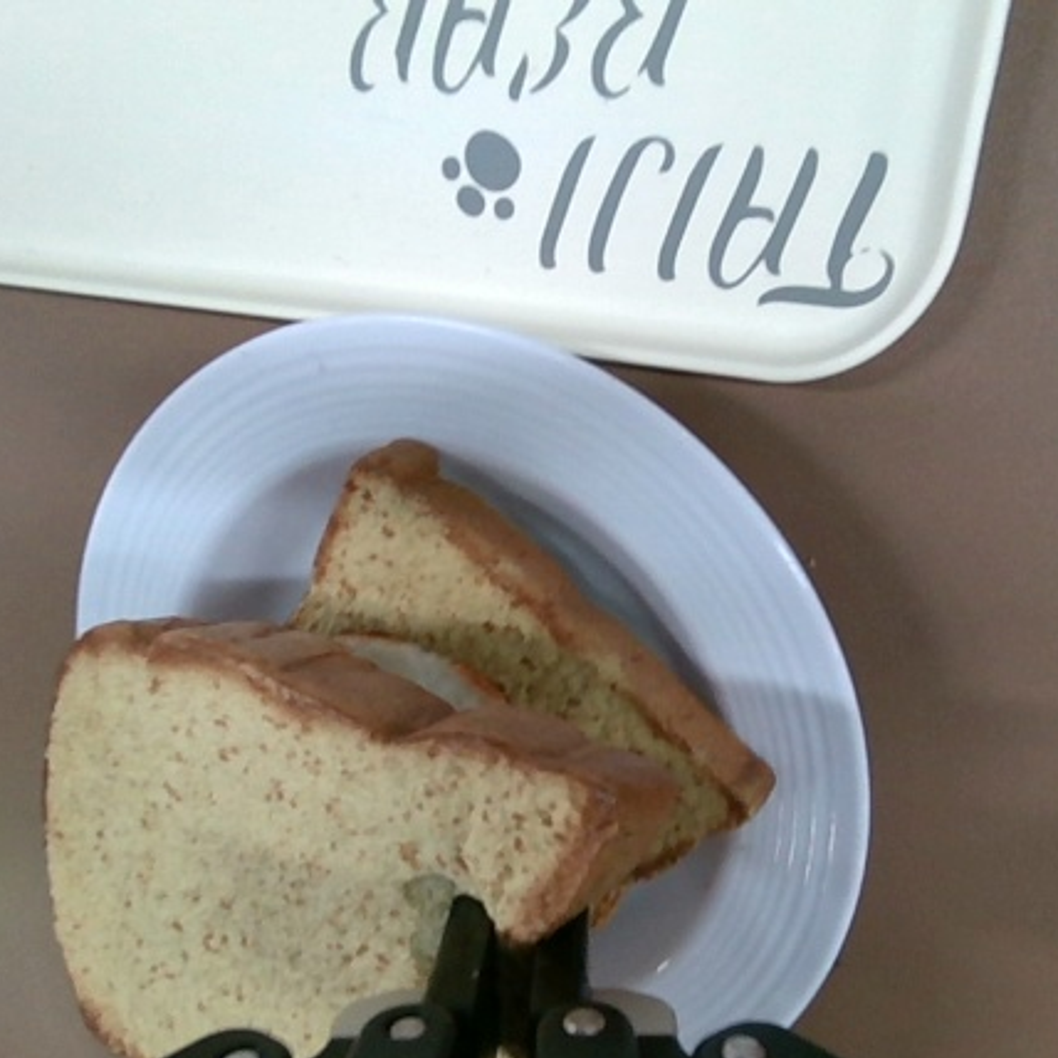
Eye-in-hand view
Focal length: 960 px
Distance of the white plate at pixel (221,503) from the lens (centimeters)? roughly 24.4 cm
